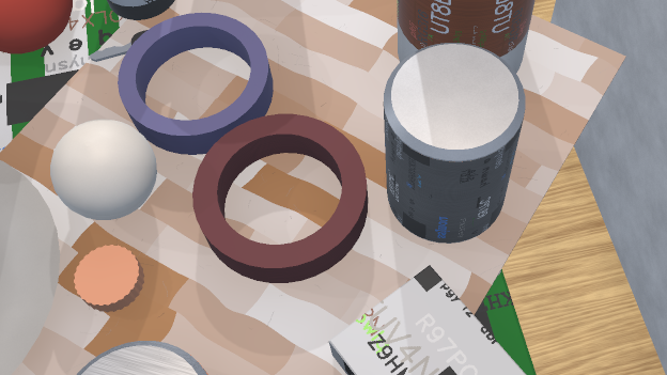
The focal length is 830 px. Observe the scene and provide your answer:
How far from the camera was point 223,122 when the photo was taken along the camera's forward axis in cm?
53.1

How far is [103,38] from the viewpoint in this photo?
0.603m

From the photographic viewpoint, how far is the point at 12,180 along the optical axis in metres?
0.535

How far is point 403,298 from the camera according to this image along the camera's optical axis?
461mm

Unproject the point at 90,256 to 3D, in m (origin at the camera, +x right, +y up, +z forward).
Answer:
(-0.146, -0.042, 0.508)

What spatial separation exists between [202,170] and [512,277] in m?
0.742

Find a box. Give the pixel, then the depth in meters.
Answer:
[431, 365], 0.442 meters

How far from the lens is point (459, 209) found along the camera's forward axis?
1.515 ft

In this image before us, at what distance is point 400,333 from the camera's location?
45.2cm

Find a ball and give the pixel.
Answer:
(103, 169)

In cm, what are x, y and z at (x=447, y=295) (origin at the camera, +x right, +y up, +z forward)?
(6.3, -6.0, 46.0)

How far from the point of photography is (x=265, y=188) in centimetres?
53.4

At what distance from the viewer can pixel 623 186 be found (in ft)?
3.568
